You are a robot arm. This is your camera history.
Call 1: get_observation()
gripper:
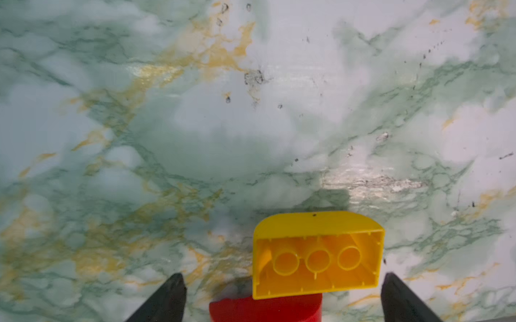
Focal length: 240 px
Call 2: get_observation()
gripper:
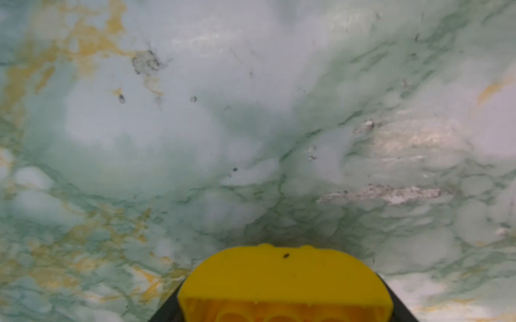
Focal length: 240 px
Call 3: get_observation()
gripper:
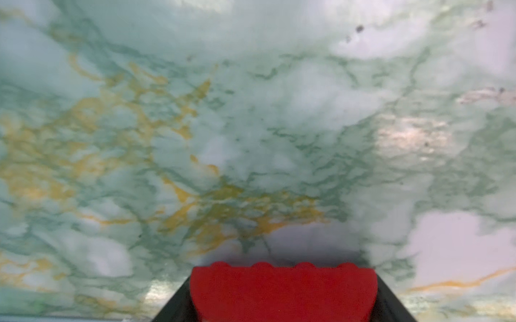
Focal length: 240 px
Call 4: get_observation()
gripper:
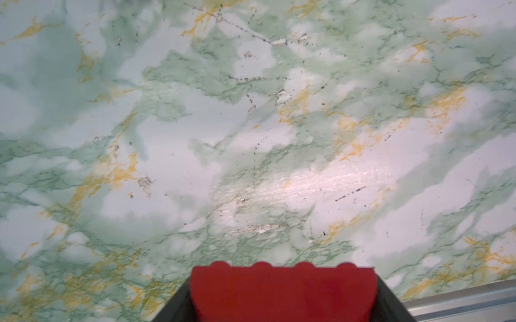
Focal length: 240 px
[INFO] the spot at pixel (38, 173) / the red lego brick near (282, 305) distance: 207 mm
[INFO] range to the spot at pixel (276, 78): 173 mm
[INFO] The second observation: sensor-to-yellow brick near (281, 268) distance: 82 mm
